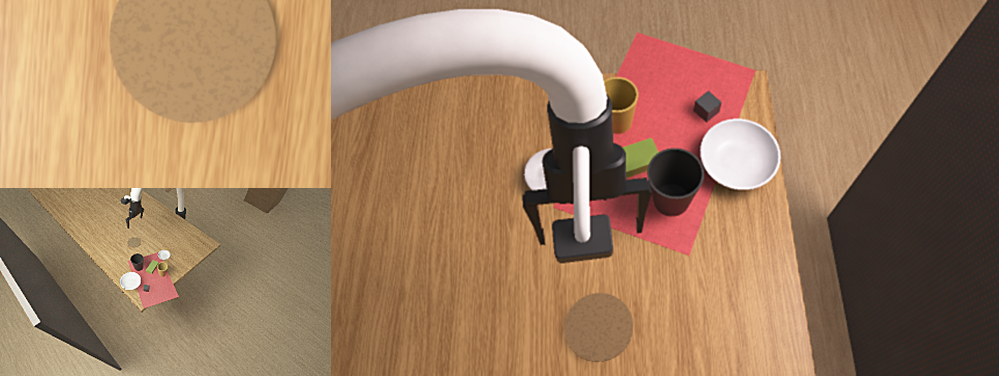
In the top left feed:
Input: Is the coaster near 192,38 at less than 10 cm from the camera? Yes or no?
Output: No
Input: Is the spot at 187,73 at less than 15 cm from the camera? Yes or no?
Output: No
Input: Is the spot at 127,119 at less than 64 cm from the camera? Yes or no?
Output: Yes
Input: Is the spot at 259,101 at less than 60 cm from the camera? Yes or no?
Output: Yes
Input: Is the spot at 324,137 at less than 20 cm from the camera? Yes or no?
Output: No
